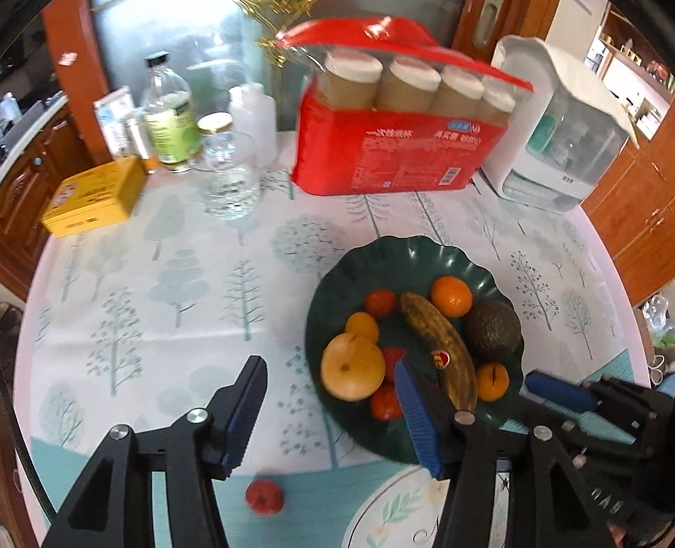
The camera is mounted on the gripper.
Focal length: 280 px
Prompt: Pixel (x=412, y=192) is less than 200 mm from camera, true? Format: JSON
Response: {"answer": false}

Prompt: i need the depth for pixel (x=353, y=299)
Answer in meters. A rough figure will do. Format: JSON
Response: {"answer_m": 0.28}

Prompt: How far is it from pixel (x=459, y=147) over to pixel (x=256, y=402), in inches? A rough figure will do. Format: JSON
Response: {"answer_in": 14}

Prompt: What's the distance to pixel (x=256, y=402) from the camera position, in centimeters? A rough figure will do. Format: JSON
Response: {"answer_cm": 10}

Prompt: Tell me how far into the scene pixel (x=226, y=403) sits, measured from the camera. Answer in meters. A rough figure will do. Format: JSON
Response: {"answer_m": 0.08}

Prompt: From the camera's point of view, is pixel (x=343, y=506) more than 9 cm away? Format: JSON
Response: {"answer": true}

